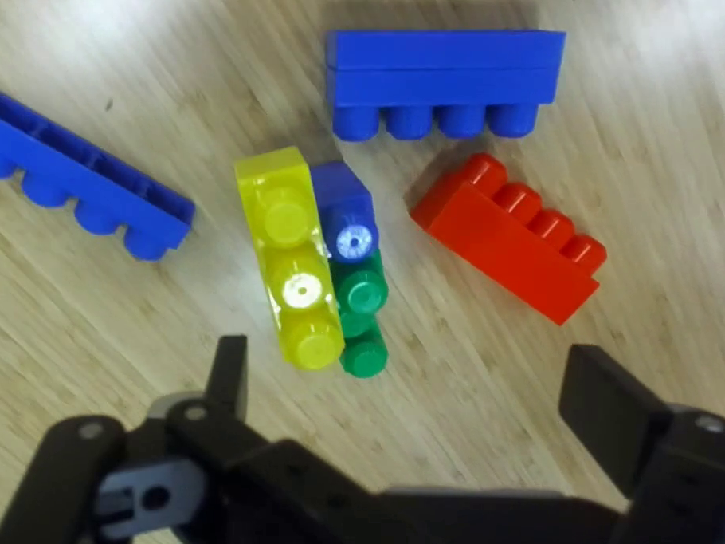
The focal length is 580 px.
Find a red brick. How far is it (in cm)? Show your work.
Position in the image: (511, 246)
Endpoints: (485, 273), (541, 203)
Apparent span = √((541 − 485)² + (273 − 203)²) = 90 px
Physical span ≈ 5.4 cm
Distance = focal length × physical span / apparent span = 580 × 5.4 / 90 = 34.8 cm
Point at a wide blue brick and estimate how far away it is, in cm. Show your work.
Position in the image: (443, 69)
Endpoints: (327, 86), (556, 86)
Apparent span = 556 − 327 = 229 px
Physical span ≈ 12.8 cm
Distance = focal length × physical span / apparent span = 580 × 12.8 / 229 = 32.4 cm
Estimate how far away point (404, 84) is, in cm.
31.3
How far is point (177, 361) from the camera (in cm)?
40.1
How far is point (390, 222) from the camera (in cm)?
38.1
